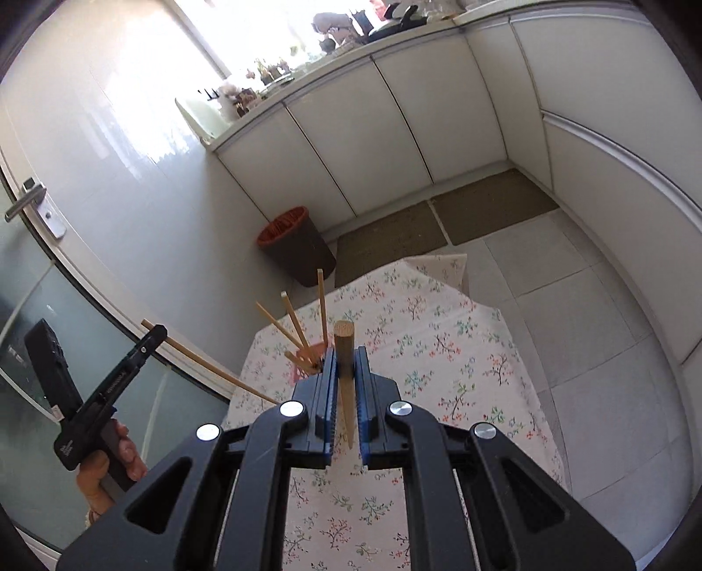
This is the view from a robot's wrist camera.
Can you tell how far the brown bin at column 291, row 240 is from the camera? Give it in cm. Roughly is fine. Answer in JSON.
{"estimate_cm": 105}
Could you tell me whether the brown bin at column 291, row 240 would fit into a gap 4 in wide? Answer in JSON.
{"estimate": false}
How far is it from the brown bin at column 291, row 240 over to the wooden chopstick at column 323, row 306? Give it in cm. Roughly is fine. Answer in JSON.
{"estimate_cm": 70}
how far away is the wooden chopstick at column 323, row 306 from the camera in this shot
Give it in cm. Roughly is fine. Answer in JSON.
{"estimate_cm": 42}
